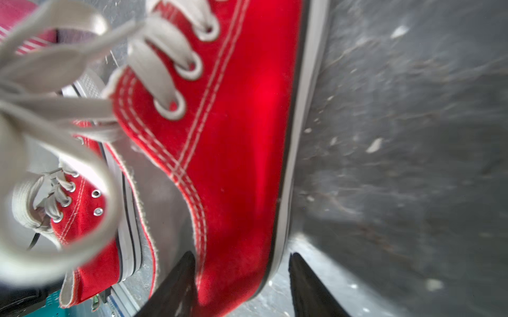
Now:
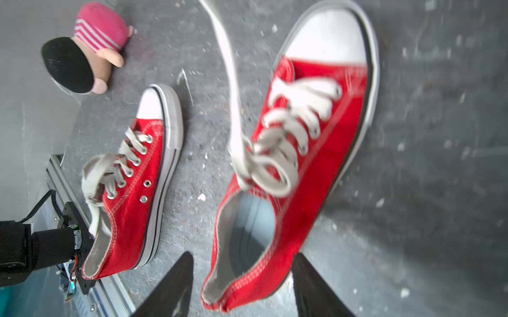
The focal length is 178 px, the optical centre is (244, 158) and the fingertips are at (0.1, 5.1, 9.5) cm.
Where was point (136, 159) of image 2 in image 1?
[73, 170]
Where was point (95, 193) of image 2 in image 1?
[40, 220]
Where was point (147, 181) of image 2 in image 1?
[95, 191]
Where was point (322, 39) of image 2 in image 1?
out of view
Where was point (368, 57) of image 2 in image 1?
out of view
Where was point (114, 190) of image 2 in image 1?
[58, 212]
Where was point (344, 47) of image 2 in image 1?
out of view
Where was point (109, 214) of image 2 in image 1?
[60, 239]
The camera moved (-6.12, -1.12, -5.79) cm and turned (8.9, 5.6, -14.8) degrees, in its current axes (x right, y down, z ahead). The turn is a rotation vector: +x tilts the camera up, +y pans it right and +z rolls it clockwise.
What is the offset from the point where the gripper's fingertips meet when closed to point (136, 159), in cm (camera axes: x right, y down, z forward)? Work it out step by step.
Same point in image 1: (73, 170)
Lens distortion: small
Without the rotation = (73, 170) rotated by (-8.9, -5.6, 14.8) degrees = (35, 149)
Parallax in x = 35 - 136 = -101 px
Pixels from centre = 35 - 244 = -209 px
Depth = (focal length × move right - pixels from centre × move ahead) / parallax = (178 × (-6.12) - (-209) × (-5.79)) / (-101) = (-1089.36 - 1210.11) / (-101) = -2299.47 / (-101) = 22.8 cm
Right of the camera = (x - centre x) × depth / focal length = (136 - 244) × 22.8 / 178 = -13.8 cm
Down from the camera = (y - centre y) × depth / focal length = (159 - 158) × 22.8 / 178 = 0.1 cm
From the fingertips = (right, down, depth) - fingertips = (-13.8, 0.1, 22.8) - (0.1, 5.1, 9.5) = (-13.9, -5.0, 13.3) cm
If I closed now, would that point be between the fingertips? no
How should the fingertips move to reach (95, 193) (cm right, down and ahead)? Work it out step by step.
Same point in image 1: (40, 220)
Lens distortion: small
Without the rotation = (40, 220) rotated by (-8.9, -5.6, 14.8) degrees = (-33, 195)
Parallax in x = -33 - 95 = -128 px
Pixels from centre = -33 - 244 = -277 px
Depth = (focal length × move right - pixels from centre × move ahead) / parallax = (178 × (-6.12) - (-277) × (-5.79)) / (-128) = (-1089.36 - 1603.83) / (-128) = -2693.19 / (-128) = 21.0 cm
Right of the camera ≈ -17.6 cm
Down from the camera ≈ 3.8 cm
From the fingertips = (right, down, depth) - fingertips = (-17.6, 3.8, 21.0) - (0.1, 5.1, 9.5) = (-17.7, -1.3, 11.5) cm
If I closed now, would that point be between the fingertips? no
